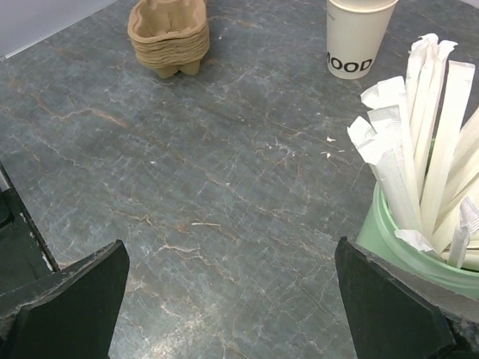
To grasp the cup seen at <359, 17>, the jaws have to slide right.
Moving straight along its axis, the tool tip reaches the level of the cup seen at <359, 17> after 0.35 metres.
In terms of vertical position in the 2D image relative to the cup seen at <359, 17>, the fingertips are further down.
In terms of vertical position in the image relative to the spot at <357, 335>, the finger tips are further up.
